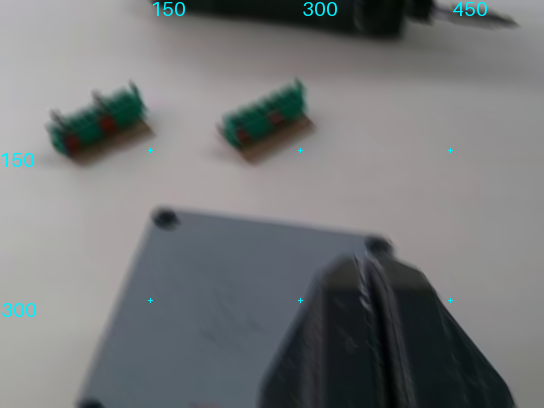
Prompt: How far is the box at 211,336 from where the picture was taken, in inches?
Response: 5.2 inches

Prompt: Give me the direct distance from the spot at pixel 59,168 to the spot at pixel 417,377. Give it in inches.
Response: 8.8 inches

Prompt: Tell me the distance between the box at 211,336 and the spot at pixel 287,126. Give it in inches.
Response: 5.9 inches

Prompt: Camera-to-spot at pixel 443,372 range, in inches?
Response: 2.4 inches

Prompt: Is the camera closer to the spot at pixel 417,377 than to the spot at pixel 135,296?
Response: yes

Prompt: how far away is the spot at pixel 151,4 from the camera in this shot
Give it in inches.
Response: 13.2 inches

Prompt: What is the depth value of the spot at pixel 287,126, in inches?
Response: 10.2 inches

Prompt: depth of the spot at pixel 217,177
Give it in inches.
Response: 9.6 inches

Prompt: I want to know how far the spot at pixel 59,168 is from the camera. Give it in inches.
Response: 9.8 inches

